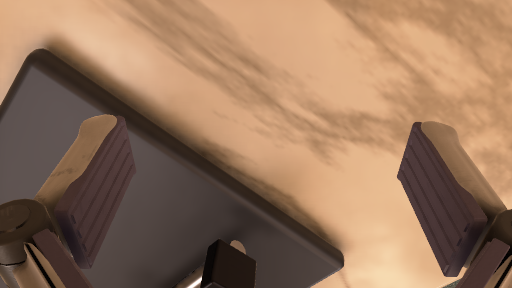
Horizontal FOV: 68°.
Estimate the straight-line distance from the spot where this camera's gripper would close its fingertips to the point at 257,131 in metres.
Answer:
0.08

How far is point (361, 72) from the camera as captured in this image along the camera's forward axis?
195 millimetres

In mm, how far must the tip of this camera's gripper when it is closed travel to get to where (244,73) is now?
74

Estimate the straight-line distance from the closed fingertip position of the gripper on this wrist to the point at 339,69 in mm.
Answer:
80

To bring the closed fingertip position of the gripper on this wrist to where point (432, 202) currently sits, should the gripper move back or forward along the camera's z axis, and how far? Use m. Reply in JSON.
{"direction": "back", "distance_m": 0.022}

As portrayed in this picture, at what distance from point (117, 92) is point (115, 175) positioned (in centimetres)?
10.0

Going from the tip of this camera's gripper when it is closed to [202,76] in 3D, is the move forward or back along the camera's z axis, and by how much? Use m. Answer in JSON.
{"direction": "forward", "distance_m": 0.065}

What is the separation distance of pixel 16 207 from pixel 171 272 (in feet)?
0.65

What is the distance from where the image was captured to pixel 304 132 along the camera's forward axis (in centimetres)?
21.8

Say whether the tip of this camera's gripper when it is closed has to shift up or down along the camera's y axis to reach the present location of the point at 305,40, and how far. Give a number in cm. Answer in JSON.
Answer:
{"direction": "up", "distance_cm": 5.1}

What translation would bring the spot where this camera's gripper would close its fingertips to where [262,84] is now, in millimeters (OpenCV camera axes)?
(-1, -32, 66)

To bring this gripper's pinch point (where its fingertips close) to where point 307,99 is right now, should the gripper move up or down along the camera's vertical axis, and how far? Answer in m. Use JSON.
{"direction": "up", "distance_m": 0.025}

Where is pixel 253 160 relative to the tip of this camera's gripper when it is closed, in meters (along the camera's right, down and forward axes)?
(-0.006, 0.009, 0.096)

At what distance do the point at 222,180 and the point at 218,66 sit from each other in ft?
0.22

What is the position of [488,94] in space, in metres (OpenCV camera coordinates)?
(0.120, -0.026, 0.199)

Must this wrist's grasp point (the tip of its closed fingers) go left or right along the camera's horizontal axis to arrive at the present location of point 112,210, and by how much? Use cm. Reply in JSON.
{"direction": "left", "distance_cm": 4.9}

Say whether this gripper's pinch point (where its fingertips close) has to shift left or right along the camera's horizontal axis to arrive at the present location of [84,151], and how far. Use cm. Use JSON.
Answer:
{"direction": "left", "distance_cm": 5.4}

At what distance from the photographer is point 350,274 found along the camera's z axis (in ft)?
0.95

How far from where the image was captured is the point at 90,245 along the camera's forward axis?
0.11 meters

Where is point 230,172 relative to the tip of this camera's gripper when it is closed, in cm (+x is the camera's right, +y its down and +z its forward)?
(-2.0, 1.7, 10.2)
